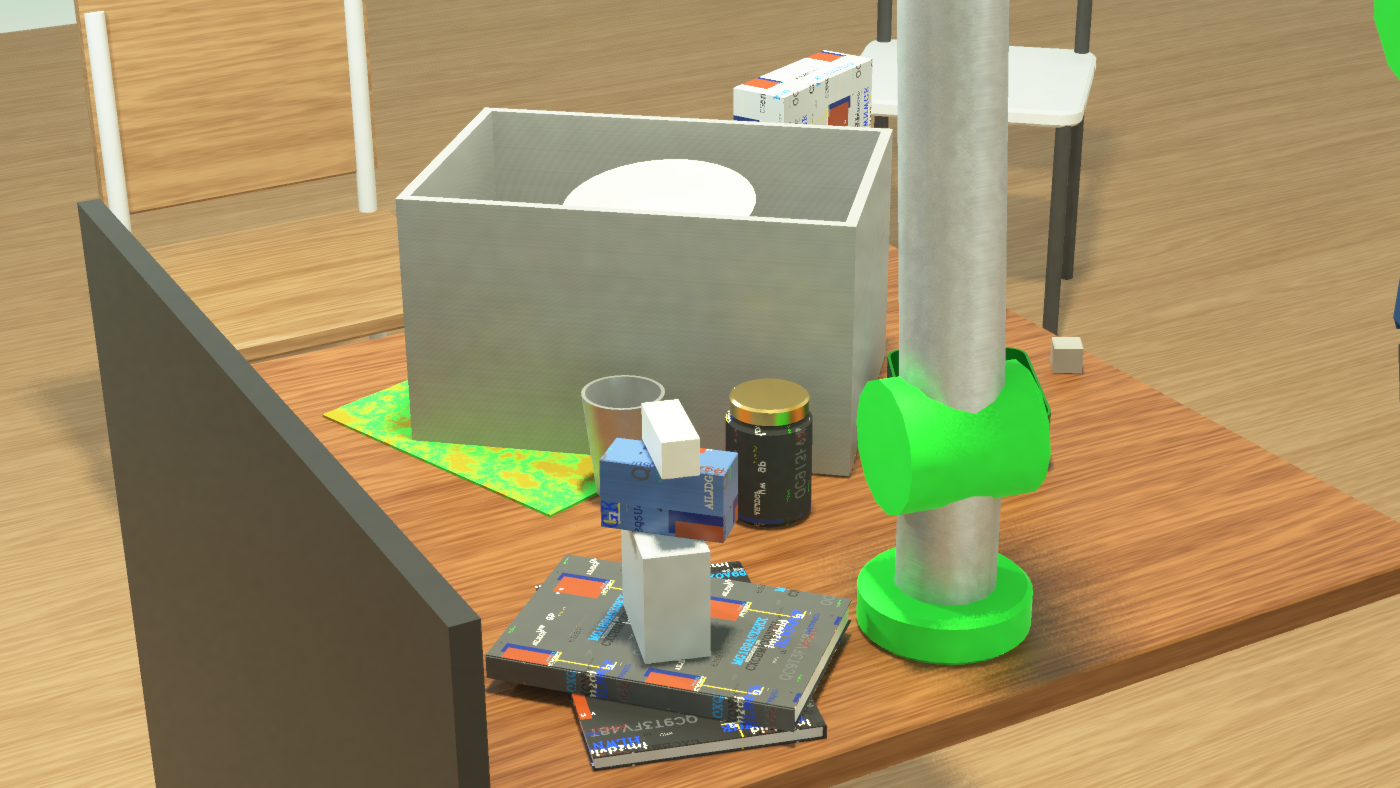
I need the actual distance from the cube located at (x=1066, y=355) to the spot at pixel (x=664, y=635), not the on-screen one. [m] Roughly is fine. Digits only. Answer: 0.7
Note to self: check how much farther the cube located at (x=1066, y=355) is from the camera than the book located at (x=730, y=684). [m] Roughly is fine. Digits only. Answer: 0.5
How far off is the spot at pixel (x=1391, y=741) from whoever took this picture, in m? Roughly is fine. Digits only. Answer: 2.7
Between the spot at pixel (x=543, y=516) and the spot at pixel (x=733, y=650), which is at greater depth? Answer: spot at pixel (x=543, y=516)
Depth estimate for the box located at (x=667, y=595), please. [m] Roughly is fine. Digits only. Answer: 1.4
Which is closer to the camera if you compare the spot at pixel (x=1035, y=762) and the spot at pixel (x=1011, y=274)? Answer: spot at pixel (x=1035, y=762)
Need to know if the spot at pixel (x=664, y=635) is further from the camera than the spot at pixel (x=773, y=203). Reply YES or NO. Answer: NO
